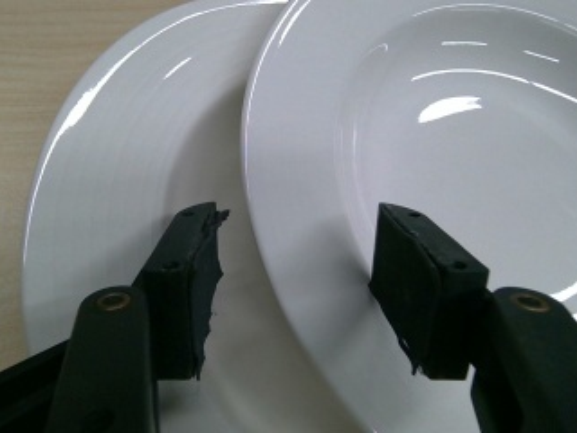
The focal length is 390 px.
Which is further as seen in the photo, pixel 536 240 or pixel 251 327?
pixel 536 240

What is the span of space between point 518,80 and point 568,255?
3.14 inches

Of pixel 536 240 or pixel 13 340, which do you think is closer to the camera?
pixel 13 340

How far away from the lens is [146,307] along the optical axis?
0.07m

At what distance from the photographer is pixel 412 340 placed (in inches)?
3.20

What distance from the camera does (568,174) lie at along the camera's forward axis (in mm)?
184

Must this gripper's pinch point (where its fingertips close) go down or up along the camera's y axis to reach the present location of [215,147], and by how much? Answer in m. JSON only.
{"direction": "up", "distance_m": 0.026}

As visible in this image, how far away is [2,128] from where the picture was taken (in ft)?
0.41

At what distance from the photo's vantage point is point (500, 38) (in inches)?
6.81

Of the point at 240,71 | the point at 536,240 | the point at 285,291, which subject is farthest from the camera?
the point at 536,240

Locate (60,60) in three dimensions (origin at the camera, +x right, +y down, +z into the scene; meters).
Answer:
(-0.090, -0.061, 0.147)

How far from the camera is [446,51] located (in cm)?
16.8

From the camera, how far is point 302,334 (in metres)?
0.09

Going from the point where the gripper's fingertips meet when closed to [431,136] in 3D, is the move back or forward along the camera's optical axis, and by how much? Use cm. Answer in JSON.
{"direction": "forward", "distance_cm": 5.4}

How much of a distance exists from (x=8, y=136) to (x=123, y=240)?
80mm

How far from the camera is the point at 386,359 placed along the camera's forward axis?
92 mm

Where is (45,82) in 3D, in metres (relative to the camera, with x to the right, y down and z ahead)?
(-0.091, -0.051, 0.140)

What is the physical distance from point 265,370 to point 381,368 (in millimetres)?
29

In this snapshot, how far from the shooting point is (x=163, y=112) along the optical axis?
0.361ft

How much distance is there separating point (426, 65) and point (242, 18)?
0.277ft

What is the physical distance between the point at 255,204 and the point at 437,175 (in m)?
0.10

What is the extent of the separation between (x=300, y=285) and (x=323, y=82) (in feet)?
0.21

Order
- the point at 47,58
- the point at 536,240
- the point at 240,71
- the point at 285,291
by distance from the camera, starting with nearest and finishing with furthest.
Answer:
1. the point at 285,291
2. the point at 240,71
3. the point at 47,58
4. the point at 536,240

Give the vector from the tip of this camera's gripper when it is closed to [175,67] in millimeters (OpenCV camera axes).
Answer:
(-38, -52, 4)

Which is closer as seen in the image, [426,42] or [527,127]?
[426,42]

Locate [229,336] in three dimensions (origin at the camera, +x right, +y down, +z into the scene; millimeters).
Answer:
(-15, 31, 100)

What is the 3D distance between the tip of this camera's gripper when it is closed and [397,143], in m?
0.07
